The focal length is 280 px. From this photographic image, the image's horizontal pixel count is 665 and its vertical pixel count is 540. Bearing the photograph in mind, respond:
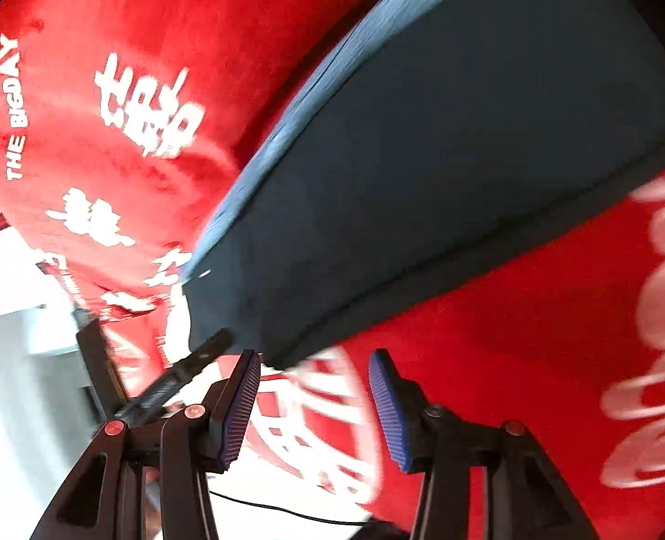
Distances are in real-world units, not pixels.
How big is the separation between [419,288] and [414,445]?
0.118 metres

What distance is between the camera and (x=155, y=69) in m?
0.190

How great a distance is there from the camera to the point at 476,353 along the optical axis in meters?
0.145

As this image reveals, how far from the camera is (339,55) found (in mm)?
166

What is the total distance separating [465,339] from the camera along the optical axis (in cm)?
15.0

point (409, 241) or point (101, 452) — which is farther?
point (409, 241)

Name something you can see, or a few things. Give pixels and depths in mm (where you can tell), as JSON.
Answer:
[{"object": "thin black cable", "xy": [282, 509]}, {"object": "pants", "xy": [412, 178], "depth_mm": 164}]

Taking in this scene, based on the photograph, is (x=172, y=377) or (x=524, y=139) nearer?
(x=524, y=139)

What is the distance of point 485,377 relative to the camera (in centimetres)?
14.1

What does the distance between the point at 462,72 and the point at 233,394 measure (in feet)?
0.647

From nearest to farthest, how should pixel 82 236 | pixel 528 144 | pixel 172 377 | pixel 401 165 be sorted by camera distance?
pixel 528 144
pixel 401 165
pixel 172 377
pixel 82 236

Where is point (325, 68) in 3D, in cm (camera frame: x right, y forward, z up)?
(-0.3, 17.8, 15.6)

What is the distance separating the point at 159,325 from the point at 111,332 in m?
0.323

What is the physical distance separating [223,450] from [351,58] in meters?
0.231

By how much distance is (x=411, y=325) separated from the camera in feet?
0.585

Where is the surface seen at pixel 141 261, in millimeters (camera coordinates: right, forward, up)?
(-561, 697, 31)

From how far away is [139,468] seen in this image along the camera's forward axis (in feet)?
0.169

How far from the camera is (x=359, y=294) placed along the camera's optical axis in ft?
0.686
